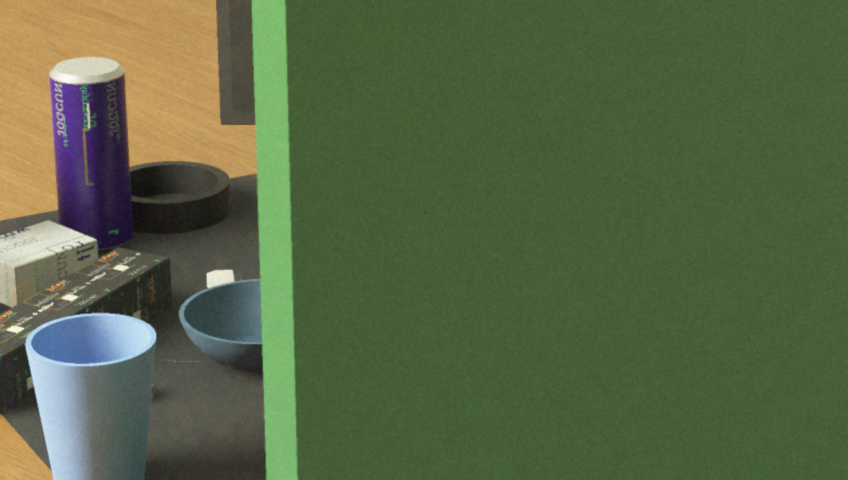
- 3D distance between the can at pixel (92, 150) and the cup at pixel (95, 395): 39 cm
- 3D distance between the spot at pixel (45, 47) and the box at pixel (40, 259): 61 cm
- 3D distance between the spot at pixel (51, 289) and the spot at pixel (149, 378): 23 cm
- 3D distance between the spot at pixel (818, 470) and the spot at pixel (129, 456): 40 cm
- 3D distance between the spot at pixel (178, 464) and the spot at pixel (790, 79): 49 cm
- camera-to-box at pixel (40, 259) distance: 156 cm
